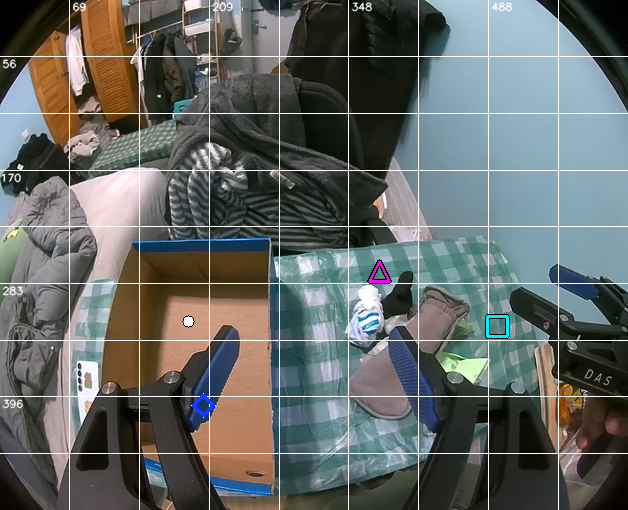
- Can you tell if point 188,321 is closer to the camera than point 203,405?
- No.
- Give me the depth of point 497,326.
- That's 36.6cm.
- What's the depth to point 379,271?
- Looks like 41.8cm.
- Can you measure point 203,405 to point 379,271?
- Close to 38.6cm.
